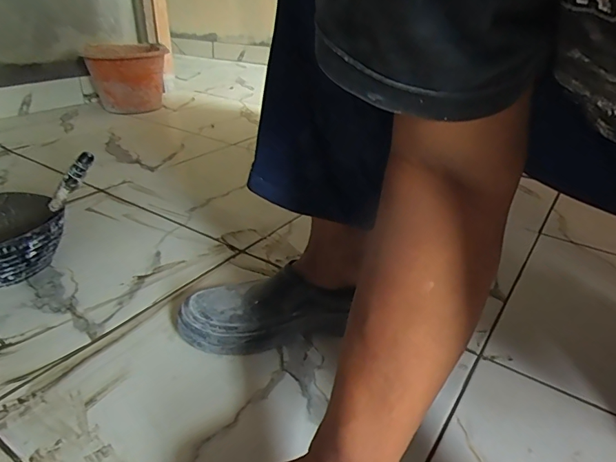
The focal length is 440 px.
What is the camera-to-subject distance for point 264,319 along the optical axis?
52.7 cm

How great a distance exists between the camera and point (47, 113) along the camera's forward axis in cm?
163.1

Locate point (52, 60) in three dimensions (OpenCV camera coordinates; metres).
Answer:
(-0.906, -0.605, 1.565)

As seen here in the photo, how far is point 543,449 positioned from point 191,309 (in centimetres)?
41.2

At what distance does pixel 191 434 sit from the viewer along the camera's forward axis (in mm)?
447

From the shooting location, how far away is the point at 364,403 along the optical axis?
0.29 meters

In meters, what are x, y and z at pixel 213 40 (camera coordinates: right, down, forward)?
(-0.527, -1.071, 2.465)

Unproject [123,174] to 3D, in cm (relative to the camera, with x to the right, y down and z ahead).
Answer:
(-43.8, -13.4, 105.0)

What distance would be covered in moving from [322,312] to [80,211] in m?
0.61

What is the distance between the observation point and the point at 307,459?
0.32m

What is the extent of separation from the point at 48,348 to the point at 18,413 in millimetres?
96

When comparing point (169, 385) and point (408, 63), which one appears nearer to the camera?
point (408, 63)

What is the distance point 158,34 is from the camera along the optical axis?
1.59m

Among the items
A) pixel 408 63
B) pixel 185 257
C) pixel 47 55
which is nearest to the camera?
pixel 408 63

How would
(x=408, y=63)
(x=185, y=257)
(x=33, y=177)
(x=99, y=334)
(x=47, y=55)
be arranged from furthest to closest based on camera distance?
(x=47, y=55), (x=33, y=177), (x=185, y=257), (x=99, y=334), (x=408, y=63)

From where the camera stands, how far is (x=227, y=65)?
2306mm

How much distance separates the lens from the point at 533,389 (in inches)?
19.84

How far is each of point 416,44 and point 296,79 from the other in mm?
235

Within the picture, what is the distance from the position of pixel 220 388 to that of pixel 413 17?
42.6 cm

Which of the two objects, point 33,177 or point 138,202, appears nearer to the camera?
point 138,202

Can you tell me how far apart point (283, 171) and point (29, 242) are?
41.4 centimetres

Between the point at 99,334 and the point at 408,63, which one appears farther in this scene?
the point at 99,334

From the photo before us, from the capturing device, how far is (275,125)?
452 mm
